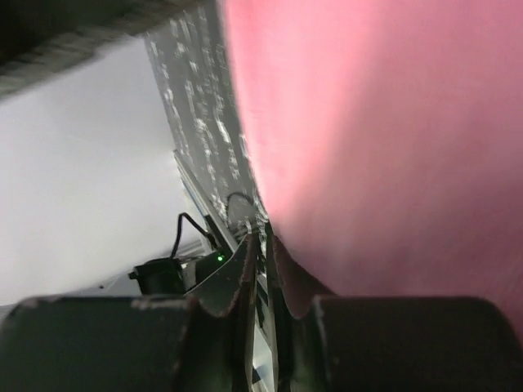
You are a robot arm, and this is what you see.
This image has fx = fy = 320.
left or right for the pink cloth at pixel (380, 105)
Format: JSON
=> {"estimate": "right"}
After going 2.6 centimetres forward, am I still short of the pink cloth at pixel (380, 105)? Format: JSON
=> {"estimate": false}
